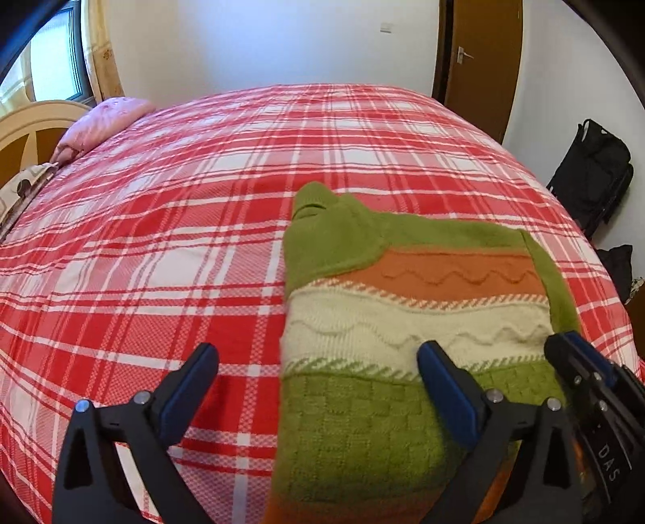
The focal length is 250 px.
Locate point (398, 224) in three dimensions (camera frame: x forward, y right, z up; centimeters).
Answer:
(15.6, 5.6, 3.3)

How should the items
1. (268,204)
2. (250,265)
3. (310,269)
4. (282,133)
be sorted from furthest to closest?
1. (282,133)
2. (268,204)
3. (250,265)
4. (310,269)

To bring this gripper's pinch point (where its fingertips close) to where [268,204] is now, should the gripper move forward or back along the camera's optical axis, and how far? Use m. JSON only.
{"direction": "forward", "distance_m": 0.086}

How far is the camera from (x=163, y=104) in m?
1.329

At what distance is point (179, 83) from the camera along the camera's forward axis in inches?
48.51

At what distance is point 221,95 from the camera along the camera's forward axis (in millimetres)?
769

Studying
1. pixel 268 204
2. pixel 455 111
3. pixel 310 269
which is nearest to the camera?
pixel 310 269

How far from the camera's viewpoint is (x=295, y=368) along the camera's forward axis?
0.093m

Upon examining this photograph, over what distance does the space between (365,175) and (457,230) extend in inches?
5.19

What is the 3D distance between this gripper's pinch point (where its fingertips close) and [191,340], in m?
0.076

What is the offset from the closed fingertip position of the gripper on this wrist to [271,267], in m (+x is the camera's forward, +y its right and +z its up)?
(0.041, -0.029, 0.039)

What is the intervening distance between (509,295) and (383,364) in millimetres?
92

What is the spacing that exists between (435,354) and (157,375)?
0.151m

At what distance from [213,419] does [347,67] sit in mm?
1992

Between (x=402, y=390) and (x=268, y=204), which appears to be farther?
(x=268, y=204)

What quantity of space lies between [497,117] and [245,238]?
244.4 centimetres

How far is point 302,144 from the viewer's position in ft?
1.004

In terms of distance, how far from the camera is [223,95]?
29.73 inches

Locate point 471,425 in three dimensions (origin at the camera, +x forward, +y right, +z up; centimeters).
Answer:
(5.6, 5.1, -4.9)

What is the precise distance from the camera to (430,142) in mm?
330

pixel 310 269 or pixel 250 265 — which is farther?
pixel 250 265

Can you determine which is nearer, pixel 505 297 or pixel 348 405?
pixel 348 405

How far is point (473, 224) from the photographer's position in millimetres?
151

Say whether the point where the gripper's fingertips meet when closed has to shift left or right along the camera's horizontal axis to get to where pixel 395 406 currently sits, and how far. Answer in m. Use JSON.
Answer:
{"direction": "right", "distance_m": 0.032}

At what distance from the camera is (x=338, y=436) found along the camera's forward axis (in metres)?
0.073

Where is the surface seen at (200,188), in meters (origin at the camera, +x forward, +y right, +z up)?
(0.242, -0.127, 0.095)

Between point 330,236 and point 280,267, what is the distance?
0.048m
